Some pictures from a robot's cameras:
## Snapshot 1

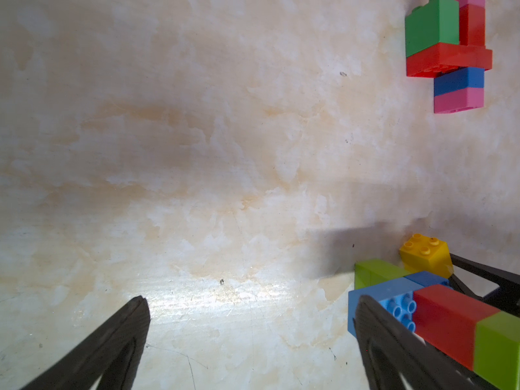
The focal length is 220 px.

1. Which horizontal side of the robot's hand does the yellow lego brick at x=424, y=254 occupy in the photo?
Right.
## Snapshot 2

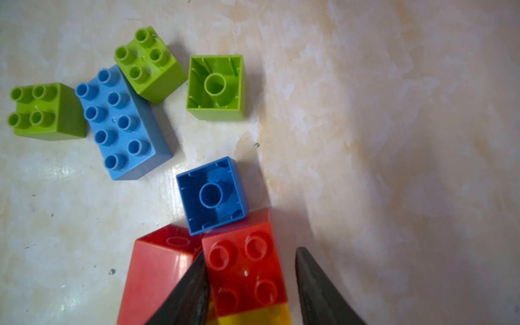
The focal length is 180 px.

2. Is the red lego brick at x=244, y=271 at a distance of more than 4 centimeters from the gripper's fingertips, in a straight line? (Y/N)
N.
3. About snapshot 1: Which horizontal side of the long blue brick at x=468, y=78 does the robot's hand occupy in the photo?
Left.
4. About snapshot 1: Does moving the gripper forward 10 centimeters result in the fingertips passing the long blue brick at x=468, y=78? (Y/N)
N.
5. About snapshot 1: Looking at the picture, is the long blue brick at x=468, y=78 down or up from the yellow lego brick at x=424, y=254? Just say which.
Up.
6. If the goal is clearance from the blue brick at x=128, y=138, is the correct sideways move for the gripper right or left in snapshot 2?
Right.
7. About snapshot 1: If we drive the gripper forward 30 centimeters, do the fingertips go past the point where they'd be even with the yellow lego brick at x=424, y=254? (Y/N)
Y.
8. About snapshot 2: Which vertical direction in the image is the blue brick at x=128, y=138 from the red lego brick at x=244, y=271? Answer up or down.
Up.
